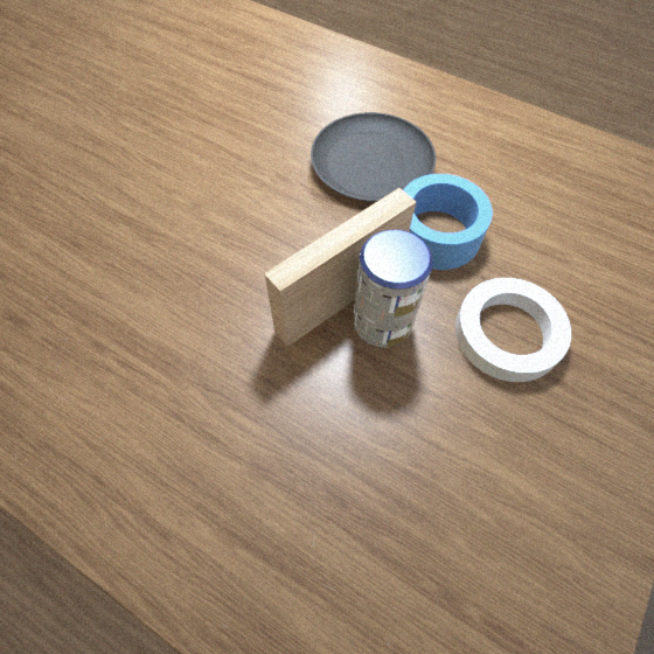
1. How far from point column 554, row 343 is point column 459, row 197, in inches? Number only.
8.2
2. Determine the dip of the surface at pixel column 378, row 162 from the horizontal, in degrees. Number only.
0
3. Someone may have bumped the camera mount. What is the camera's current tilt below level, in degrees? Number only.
61
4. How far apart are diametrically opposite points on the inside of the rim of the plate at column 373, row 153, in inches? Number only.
6.3
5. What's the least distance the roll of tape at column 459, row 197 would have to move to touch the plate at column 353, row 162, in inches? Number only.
0.3
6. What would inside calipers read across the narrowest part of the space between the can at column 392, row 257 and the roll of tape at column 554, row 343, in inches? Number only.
1.9
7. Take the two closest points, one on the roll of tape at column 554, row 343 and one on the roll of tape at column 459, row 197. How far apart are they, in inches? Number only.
1.6
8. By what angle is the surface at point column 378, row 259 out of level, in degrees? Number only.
0
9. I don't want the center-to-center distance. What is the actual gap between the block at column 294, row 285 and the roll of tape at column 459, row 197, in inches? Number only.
0.6
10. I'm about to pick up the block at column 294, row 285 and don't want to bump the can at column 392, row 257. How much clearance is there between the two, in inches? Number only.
0.4
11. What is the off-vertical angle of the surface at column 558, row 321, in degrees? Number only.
90
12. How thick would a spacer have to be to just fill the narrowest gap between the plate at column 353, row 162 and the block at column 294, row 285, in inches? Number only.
2.8
